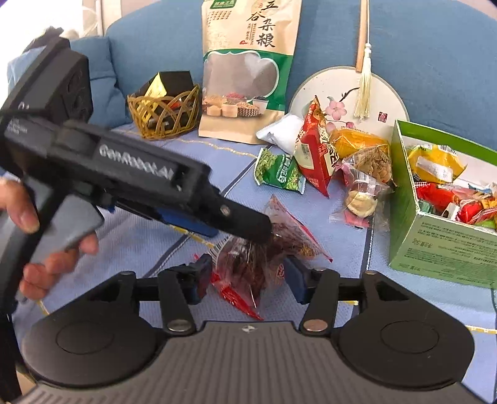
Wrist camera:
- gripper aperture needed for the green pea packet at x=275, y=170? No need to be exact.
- Edge to edge, the green pea packet at x=275, y=170 spans 4 cm.
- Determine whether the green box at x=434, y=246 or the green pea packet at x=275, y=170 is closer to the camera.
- Of the green box at x=434, y=246 and the green pea packet at x=275, y=170, the shallower in depth is the green box.
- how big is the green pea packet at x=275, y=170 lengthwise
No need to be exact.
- The longest measurement of the green pea packet at x=275, y=170 is around 6 cm.
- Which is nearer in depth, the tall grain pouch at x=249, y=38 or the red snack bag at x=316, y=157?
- The tall grain pouch at x=249, y=38 and the red snack bag at x=316, y=157 differ in depth, and the closer of them is the red snack bag.
